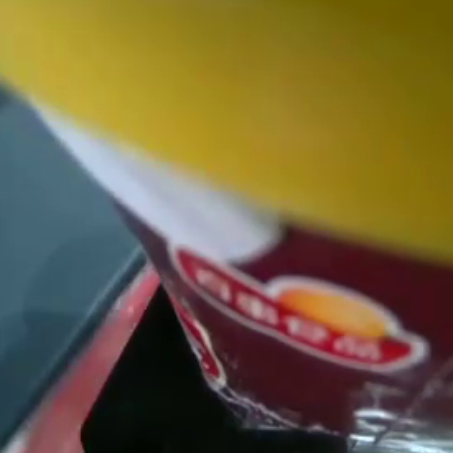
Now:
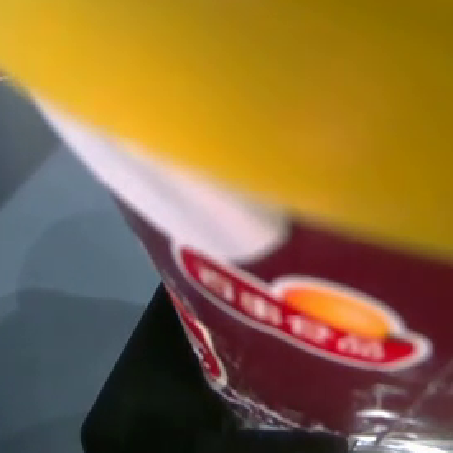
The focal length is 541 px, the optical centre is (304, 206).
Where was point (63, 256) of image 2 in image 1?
[45, 149]
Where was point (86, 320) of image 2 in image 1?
[62, 197]
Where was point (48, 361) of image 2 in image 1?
[27, 225]
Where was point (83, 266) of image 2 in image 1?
[62, 158]
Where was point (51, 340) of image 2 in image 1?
[31, 210]
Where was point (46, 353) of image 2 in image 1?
[26, 219]
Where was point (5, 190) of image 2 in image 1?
out of view
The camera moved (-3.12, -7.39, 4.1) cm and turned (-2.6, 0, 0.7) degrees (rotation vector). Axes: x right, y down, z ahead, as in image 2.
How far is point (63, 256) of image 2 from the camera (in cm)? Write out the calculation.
In image 1: (45, 149)
Lens distortion: small
With the camera's turn undone = (45, 149) rotated by (2.6, 0, -0.7) degrees = (43, 127)
Disparity in y = 127 - 256 = -129 px
Pixels from centre = 127 - 206 = -79 px
Depth = (focal length × move down - pixels from centre × move ahead) / disparity = (541 × (-7.39) - (-79) × 4.1) / (-129) = (-3997.99 - (-323.9)) / (-129) = -3674.09 / (-129) = 28.5 cm
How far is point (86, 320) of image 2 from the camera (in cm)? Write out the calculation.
In image 1: (62, 197)
Lens distortion: small
With the camera's turn undone = (62, 197) rotated by (2.6, 0, -0.7) degrees = (61, 175)
Disparity in y = 175 - 320 = -145 px
Pixels from centre = 175 - 206 = -31 px
Depth = (focal length × move down - pixels from centre × move ahead) / disparity = (541 × (-7.39) - (-31) × 4.1) / (-145) = (-3997.99 - (-127.1)) / (-145) = -3870.89 / (-145) = 26.7 cm
